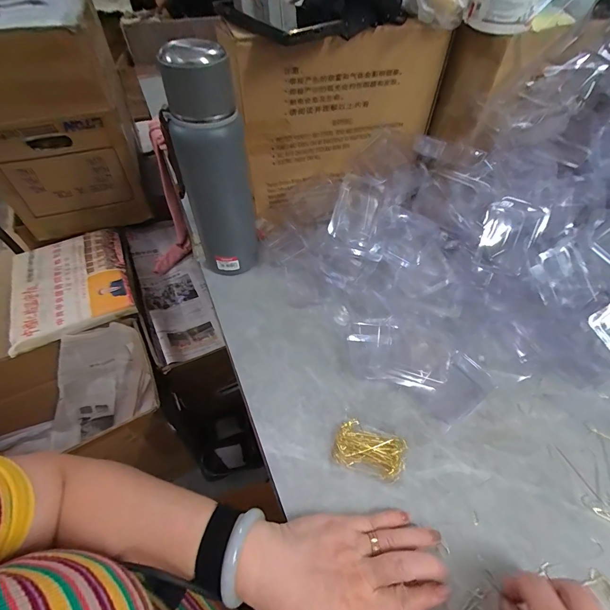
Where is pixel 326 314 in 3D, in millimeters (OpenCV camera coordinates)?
(30, 14, 469)

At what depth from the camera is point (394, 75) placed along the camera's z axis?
1.438 feet

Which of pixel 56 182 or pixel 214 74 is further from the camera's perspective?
pixel 56 182

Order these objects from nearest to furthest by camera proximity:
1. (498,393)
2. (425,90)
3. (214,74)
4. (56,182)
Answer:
(214,74) < (498,393) < (425,90) < (56,182)

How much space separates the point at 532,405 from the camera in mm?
390

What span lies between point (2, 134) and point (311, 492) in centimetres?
99.4

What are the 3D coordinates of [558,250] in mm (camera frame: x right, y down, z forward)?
(312, -67, 405)

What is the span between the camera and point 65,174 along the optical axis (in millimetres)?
887

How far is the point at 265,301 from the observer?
0.480 meters

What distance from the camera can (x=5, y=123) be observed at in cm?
73.5

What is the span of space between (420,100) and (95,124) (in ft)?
2.483

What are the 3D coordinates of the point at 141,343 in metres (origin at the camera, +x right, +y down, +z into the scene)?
(-0.452, 0.107, 0.913)

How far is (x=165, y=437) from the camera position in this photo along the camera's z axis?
0.793 m

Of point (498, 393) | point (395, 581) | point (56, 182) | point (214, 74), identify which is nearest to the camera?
point (395, 581)

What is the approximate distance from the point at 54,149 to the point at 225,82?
0.744m

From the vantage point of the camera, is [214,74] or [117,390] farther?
[117,390]

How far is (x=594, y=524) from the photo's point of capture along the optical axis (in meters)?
0.319

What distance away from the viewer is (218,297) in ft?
1.573

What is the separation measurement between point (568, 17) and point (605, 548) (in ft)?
1.909

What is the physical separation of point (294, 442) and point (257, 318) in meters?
0.175

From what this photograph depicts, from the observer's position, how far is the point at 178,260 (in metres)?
1.041

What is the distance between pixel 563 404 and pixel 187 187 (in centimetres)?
55.6
